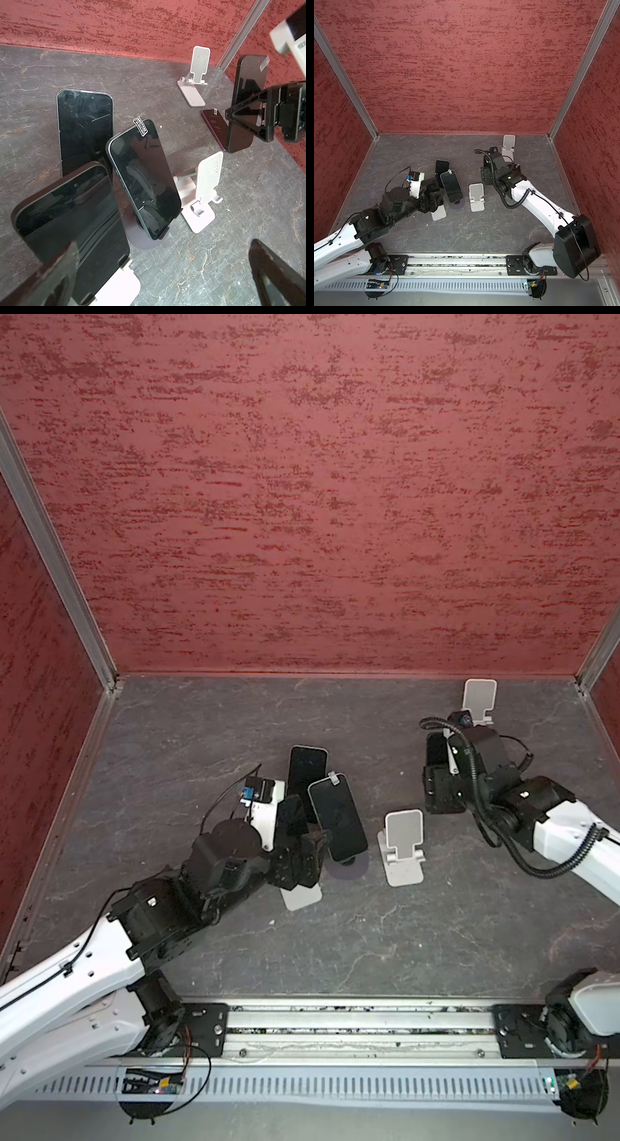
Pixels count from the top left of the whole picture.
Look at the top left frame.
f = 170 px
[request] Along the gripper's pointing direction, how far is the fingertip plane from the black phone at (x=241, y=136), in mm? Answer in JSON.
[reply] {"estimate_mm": 223}
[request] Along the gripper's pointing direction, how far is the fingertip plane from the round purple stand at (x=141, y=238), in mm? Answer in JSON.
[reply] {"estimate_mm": 139}
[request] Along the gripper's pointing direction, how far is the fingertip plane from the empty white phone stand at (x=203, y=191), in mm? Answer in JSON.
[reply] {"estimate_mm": 174}
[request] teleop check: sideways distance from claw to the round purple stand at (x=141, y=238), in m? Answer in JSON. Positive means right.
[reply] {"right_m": -0.036}
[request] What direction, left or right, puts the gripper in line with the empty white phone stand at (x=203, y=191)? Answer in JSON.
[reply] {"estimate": "right"}
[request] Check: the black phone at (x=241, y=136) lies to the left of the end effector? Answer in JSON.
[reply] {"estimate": false}
